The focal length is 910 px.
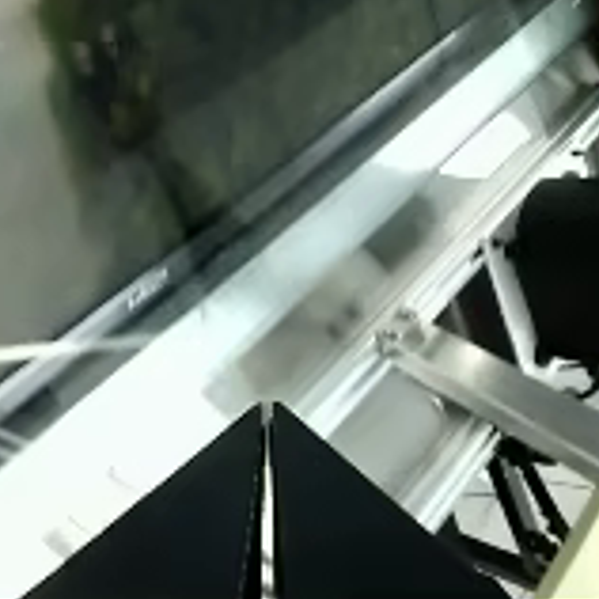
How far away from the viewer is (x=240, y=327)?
492mm

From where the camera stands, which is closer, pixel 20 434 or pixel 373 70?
pixel 20 434

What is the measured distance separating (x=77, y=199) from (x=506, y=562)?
909 millimetres

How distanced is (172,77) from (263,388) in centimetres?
17.9

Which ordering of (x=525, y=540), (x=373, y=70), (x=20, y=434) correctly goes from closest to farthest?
1. (x=20, y=434)
2. (x=373, y=70)
3. (x=525, y=540)

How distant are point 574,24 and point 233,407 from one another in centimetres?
43.5

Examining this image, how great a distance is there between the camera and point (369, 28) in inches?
22.10

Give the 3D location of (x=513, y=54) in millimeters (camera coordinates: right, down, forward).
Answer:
(155, -177, 666)

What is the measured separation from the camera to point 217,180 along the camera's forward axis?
1.598 ft

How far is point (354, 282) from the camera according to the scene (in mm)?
563

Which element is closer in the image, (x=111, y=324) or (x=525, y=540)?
(x=111, y=324)

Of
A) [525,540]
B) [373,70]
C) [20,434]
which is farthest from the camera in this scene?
[525,540]

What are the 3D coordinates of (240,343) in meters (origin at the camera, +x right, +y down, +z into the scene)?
(-0.032, 0.024, 0.493)

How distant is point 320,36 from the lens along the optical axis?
1.738 ft

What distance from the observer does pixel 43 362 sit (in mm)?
419

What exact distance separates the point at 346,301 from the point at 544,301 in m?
0.176

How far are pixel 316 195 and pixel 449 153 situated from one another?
5.11 inches

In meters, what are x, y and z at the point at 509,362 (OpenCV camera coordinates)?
(0.154, 0.046, 0.675)

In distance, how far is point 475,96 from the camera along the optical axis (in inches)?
25.05

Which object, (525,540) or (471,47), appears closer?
(471,47)

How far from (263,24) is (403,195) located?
0.492 feet

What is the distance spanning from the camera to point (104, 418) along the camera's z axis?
0.434m

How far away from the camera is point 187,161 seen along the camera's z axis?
1.539 ft
